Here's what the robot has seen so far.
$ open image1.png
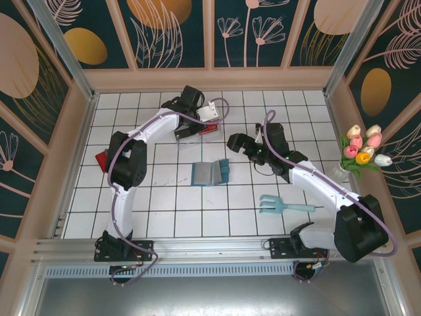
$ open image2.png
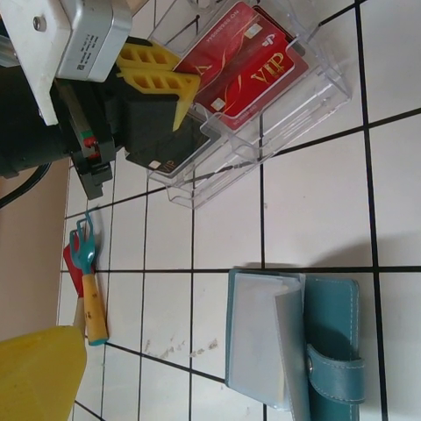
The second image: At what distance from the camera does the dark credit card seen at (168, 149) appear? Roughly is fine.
Somewhere near 13in.

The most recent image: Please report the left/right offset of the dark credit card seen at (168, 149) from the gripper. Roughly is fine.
About 3in to the left, I think.

